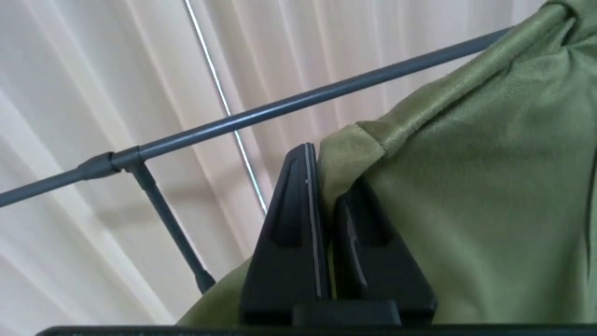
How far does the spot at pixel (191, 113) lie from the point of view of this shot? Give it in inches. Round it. 23 inches
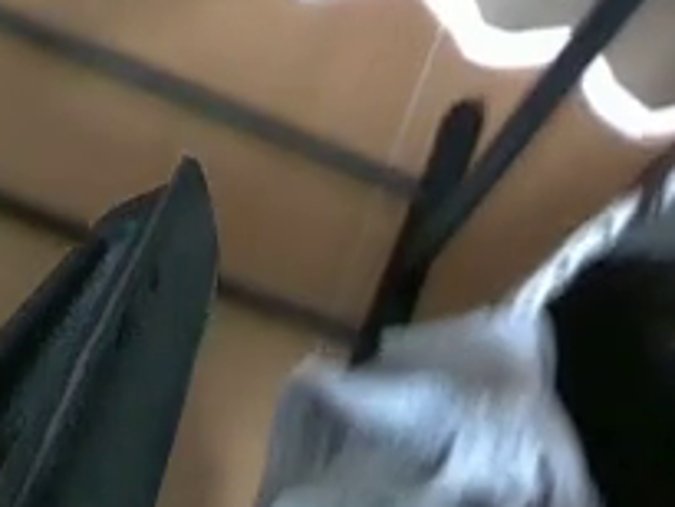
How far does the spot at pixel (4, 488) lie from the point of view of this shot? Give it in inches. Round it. 5 inches
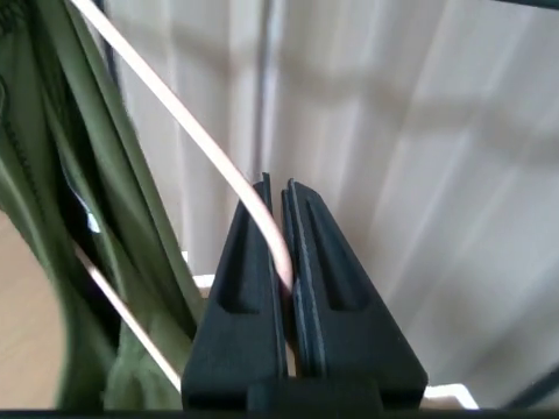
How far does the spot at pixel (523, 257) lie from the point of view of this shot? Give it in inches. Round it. 28 inches
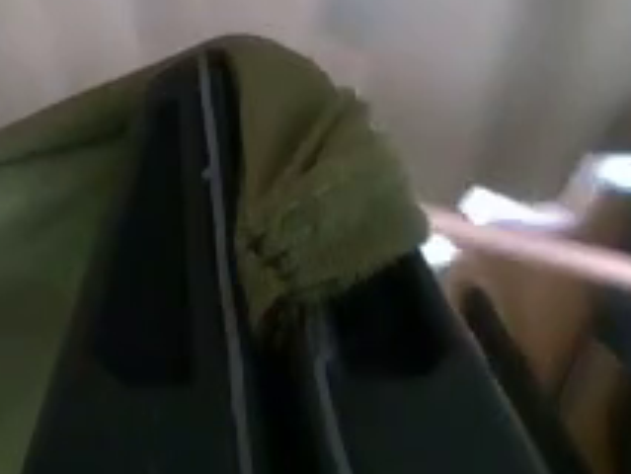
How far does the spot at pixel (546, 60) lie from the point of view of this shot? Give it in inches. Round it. 40 inches
